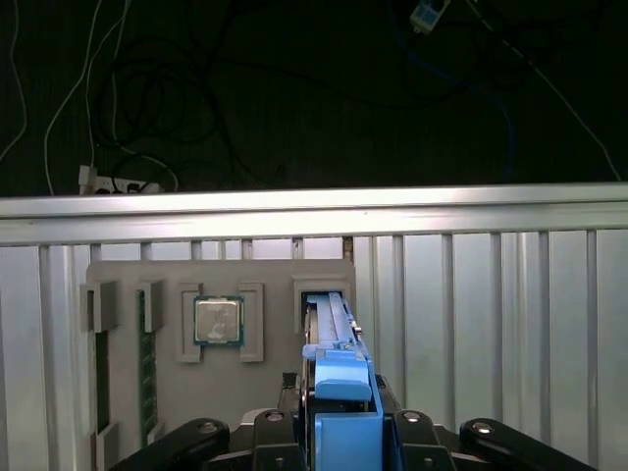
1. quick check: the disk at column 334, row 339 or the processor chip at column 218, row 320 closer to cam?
It looks like the disk is nearer.
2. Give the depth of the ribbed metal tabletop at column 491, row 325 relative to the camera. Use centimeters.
Around 31.5 cm.
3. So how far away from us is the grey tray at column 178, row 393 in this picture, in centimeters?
29.9 cm.
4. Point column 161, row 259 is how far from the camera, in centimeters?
30.3 cm.
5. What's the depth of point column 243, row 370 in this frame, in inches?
I'd estimate 11.8 in.
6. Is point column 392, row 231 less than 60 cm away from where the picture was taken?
yes
